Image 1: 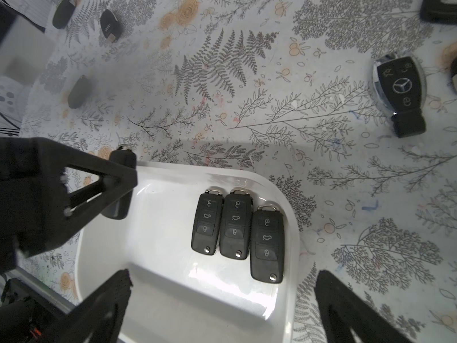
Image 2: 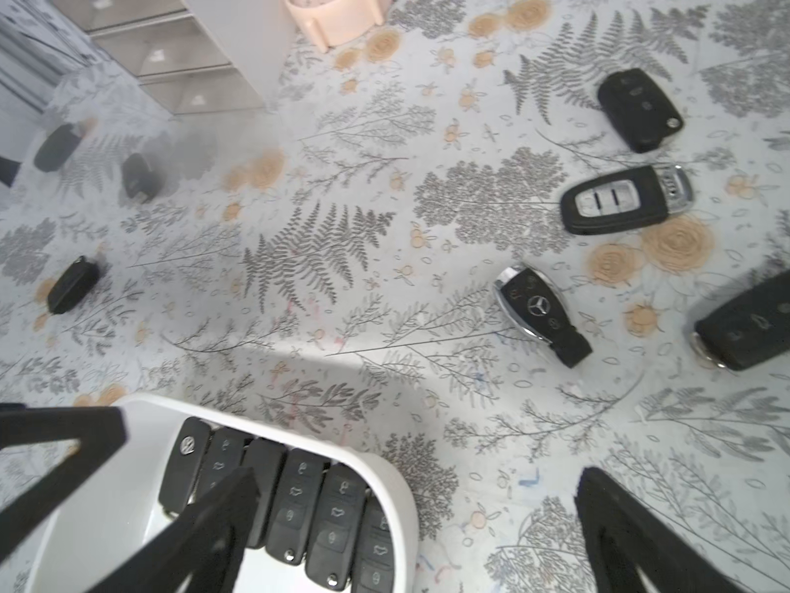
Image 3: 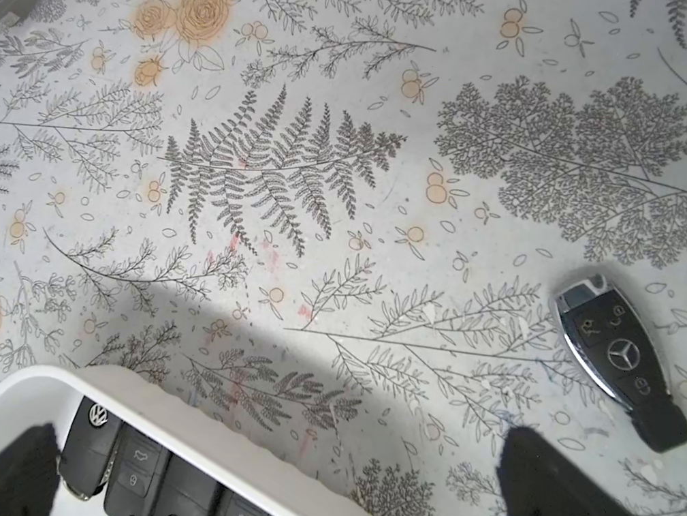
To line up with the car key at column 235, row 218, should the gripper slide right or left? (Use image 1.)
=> right
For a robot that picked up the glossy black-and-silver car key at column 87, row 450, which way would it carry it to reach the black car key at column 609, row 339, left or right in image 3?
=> right
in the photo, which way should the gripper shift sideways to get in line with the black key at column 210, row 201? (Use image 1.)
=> left
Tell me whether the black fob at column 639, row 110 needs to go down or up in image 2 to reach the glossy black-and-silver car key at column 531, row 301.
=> down
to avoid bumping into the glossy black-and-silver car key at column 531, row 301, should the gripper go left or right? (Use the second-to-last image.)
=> left
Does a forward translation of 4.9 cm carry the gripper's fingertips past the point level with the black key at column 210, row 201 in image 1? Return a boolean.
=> false
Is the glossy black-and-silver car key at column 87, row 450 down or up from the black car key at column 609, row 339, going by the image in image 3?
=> down
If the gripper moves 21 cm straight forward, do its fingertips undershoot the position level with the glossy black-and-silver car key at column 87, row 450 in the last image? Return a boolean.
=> false
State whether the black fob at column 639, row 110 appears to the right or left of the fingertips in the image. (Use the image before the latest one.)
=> right
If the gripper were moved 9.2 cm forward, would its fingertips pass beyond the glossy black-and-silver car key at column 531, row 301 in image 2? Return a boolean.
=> false
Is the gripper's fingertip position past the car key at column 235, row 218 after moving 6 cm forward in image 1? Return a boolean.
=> false
